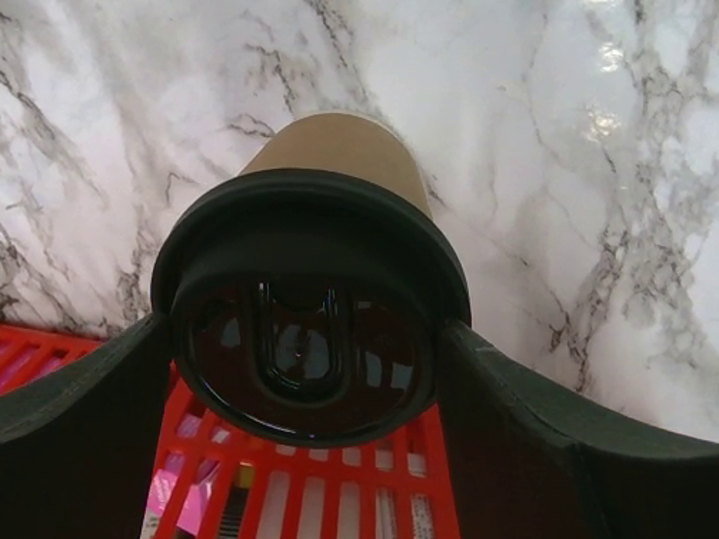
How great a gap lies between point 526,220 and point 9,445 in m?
0.209

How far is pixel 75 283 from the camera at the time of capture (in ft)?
0.890

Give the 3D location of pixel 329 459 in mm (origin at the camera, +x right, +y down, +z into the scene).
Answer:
(-13, 82, 242)

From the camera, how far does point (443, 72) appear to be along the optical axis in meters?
0.204

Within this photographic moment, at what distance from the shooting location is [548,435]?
0.076m

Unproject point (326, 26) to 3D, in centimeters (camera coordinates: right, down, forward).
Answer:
(-1.2, -8.7, 19.7)

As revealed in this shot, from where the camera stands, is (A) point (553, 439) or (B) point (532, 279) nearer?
(A) point (553, 439)

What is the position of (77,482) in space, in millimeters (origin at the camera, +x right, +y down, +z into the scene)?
(-45, 34, 88)

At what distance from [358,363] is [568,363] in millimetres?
177

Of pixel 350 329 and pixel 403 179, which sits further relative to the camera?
pixel 403 179

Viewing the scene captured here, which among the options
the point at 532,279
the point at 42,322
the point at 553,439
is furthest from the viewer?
the point at 42,322

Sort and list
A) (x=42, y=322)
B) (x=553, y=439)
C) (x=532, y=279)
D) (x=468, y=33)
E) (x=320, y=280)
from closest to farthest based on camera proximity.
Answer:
(x=553, y=439) < (x=320, y=280) < (x=468, y=33) < (x=532, y=279) < (x=42, y=322)

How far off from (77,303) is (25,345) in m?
0.031

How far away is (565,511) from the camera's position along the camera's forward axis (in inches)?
2.76

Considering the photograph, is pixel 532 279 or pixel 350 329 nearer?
pixel 350 329

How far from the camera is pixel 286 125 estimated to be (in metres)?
0.218

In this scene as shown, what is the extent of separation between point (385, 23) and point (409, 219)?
0.318ft

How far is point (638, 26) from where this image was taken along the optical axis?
0.192 metres

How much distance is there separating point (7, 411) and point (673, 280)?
256 mm

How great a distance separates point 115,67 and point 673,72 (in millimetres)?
205

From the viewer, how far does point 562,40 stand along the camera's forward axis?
0.644ft

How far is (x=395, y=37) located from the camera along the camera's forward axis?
198 mm

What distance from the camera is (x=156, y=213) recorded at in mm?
245
